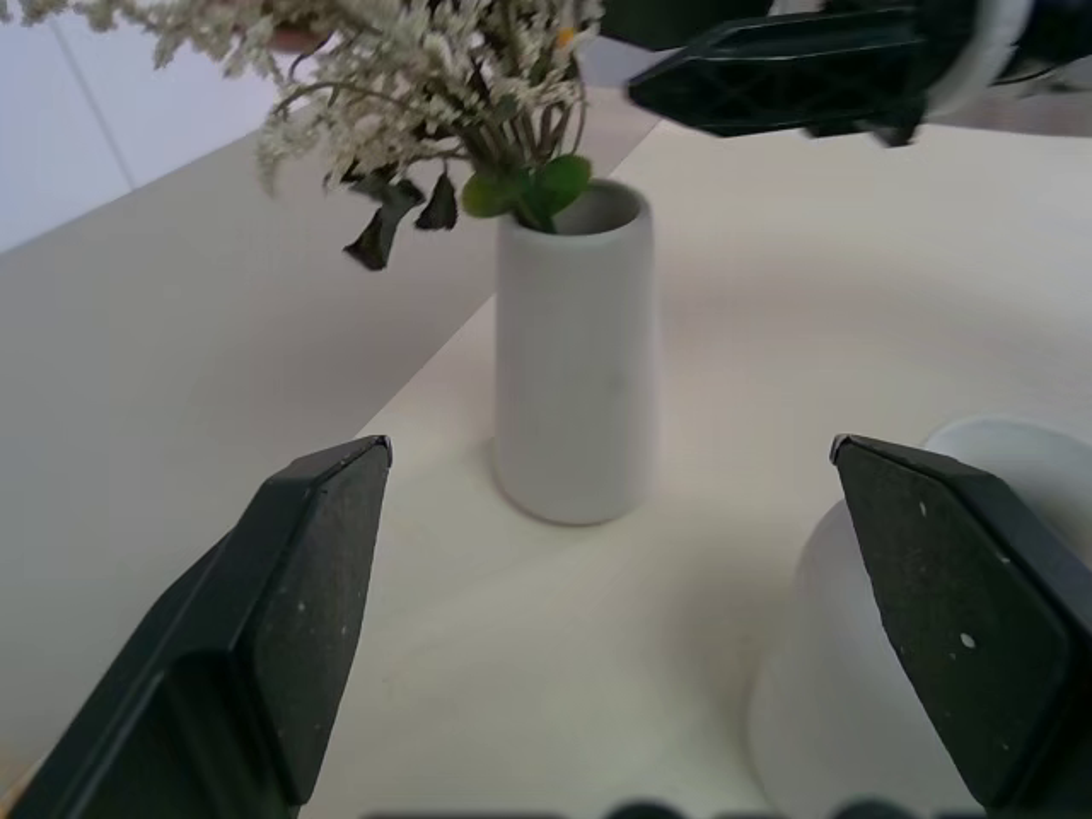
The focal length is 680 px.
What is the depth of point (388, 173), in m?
0.193
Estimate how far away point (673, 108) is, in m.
0.183
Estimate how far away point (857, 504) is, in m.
0.097
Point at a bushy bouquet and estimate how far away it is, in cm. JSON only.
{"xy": [393, 86], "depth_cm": 18.1}
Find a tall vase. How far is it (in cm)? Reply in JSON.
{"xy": [577, 328], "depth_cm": 24.4}
